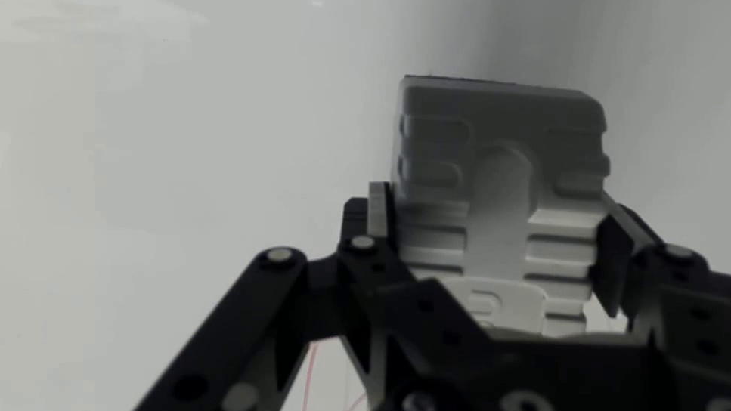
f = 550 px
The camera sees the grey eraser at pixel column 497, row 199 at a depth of 151 mm.
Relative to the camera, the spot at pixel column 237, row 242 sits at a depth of 324 mm.
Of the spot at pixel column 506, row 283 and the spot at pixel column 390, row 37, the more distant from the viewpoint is the spot at pixel column 390, row 37.
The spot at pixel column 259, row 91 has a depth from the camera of 296 mm.
